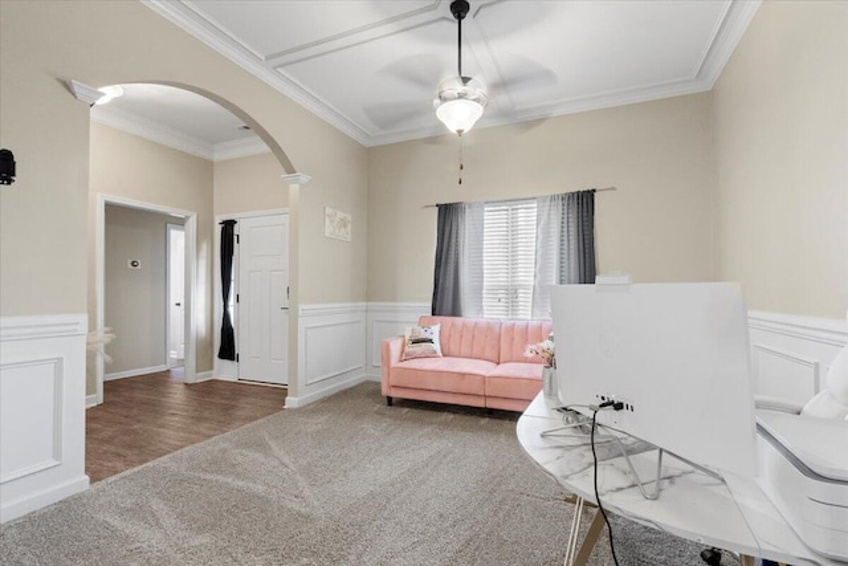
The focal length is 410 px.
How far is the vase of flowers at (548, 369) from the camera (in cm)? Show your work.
Opposite edges: (550, 332), (554, 397)
True span ≈ 27.3 cm
Span in the image = √((554 − 550)² + (397 − 332)²) = 65 px
Depth = focal length × true span ÷ span in the image = 410 × 27.3 ÷ 65 = 172.2 cm
